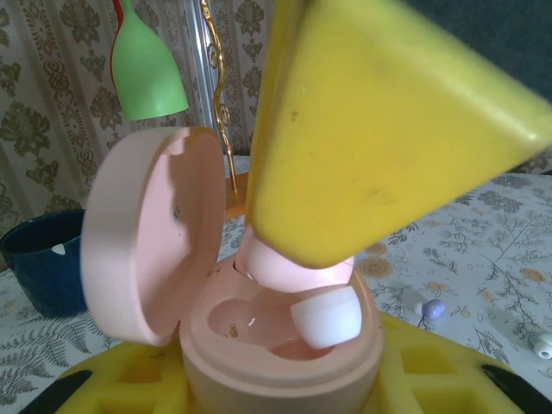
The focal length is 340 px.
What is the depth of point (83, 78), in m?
0.53
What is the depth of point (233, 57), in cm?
76.3
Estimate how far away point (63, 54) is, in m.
0.49
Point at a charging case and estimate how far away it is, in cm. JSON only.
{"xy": [285, 359], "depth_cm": 5.2}
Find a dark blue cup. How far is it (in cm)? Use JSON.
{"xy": [39, 267], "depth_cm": 31.3}
